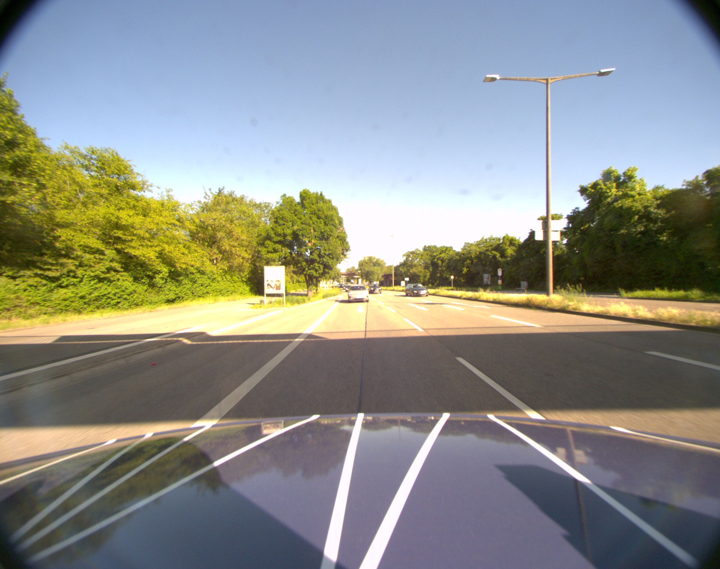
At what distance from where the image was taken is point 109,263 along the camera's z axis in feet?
41.7

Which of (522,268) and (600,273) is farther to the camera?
(522,268)

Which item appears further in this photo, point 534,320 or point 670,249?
point 670,249

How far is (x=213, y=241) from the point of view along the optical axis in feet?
86.3

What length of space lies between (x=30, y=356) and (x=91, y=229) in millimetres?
11506

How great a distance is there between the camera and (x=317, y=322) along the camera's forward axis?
11610mm

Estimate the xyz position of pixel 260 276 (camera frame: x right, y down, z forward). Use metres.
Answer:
(-13.20, -1.48, 32.97)

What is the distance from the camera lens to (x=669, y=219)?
2321 cm

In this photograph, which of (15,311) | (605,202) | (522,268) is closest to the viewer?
(15,311)

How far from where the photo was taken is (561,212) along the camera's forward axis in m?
38.8

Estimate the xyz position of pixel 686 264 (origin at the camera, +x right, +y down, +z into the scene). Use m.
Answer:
(27.85, -1.94, 21.66)

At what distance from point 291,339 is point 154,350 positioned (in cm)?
343

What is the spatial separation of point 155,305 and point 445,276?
6909 centimetres

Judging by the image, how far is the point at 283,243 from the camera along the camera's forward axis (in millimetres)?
26511

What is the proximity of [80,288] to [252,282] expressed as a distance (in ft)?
65.5

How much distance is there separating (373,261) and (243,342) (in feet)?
231

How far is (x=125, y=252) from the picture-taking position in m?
16.2

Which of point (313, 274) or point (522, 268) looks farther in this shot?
point (522, 268)

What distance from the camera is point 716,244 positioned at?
799 inches

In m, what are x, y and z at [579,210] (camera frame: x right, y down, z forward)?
(27.88, -9.83, 32.29)

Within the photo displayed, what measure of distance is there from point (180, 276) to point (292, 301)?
7853mm

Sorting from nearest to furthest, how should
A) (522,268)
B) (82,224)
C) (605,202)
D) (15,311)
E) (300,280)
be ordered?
(15,311), (82,224), (605,202), (522,268), (300,280)

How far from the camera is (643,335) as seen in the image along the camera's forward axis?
6.77 meters
